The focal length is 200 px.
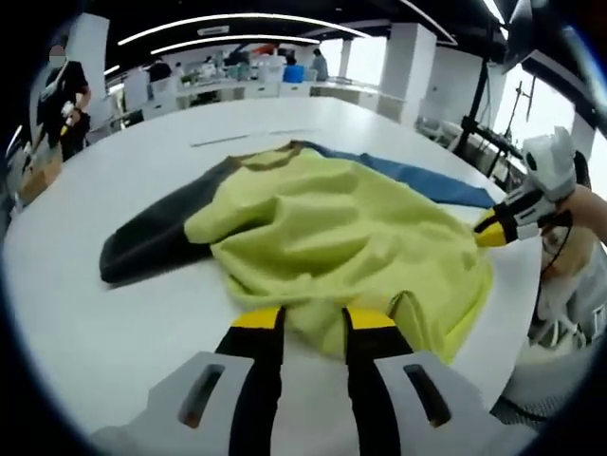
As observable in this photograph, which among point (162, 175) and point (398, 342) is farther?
point (162, 175)

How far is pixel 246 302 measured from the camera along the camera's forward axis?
5.19 inches

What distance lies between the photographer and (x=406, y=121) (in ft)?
10.880

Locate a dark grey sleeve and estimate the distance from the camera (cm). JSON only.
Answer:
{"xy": [152, 246], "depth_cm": 14.1}

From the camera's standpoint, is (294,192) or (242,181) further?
(242,181)

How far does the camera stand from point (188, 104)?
333.2 centimetres

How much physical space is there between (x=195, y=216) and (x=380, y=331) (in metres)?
0.164

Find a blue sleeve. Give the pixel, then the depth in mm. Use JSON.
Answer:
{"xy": [416, 177], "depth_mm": 320}

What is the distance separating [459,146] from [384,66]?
4.179 metres

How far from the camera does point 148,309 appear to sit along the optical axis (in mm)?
115

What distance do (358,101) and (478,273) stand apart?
2947 millimetres

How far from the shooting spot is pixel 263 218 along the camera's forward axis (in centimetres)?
15.2

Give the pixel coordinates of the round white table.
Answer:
(104, 332)

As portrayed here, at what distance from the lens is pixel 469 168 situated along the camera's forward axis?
1.468ft

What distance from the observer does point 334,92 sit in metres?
2.760

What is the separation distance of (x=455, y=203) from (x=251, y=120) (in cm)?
53.3

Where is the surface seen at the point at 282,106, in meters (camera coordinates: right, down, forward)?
(-0.110, -0.433, 0.658)

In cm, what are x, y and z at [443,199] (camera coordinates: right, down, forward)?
(21.8, -4.0, 28.0)

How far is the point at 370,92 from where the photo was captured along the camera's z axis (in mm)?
2430

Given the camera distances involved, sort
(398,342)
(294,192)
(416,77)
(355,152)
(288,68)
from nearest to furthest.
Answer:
(398,342), (294,192), (355,152), (288,68), (416,77)
